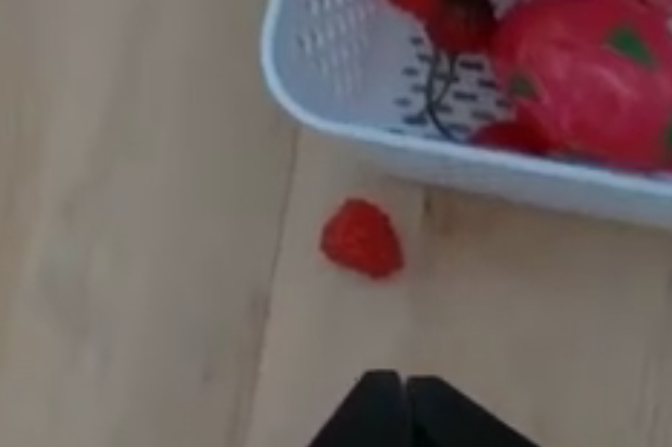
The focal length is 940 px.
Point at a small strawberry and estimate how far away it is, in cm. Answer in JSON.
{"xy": [359, 240], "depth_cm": 30.7}
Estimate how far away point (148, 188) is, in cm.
33.7
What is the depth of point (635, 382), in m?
0.30
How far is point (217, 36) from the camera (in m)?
0.34
